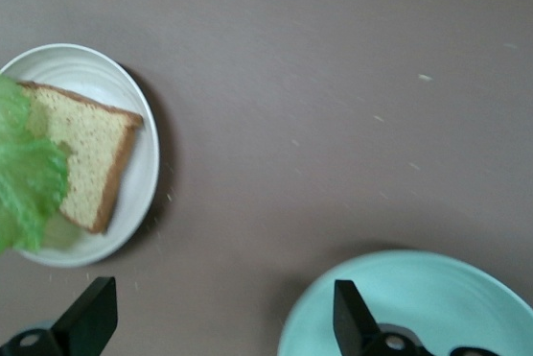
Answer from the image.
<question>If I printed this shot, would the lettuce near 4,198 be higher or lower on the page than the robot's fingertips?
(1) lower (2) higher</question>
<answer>(2)</answer>
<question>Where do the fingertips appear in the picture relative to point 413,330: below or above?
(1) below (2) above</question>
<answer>(2)</answer>
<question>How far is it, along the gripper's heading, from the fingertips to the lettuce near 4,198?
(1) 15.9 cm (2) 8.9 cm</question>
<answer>(1)</answer>
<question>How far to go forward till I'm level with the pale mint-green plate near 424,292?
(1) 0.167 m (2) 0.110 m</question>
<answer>(2)</answer>
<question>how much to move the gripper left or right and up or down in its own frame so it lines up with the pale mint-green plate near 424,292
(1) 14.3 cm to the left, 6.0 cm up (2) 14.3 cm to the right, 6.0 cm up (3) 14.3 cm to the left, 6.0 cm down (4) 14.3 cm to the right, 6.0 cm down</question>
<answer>(4)</answer>
